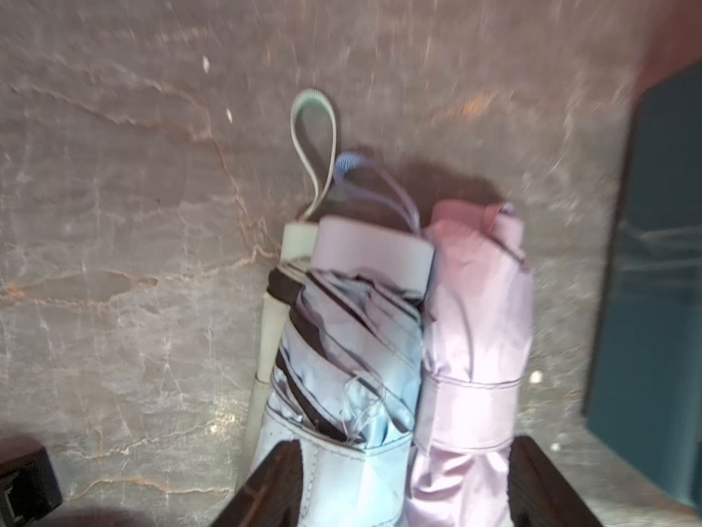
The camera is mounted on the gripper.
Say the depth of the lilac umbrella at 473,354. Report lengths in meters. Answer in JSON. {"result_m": 0.159}
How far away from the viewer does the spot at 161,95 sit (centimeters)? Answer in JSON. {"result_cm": 21.7}
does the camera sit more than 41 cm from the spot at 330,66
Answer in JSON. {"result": false}
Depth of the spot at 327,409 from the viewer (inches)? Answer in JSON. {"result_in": 5.7}
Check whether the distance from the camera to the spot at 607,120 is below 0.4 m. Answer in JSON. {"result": true}
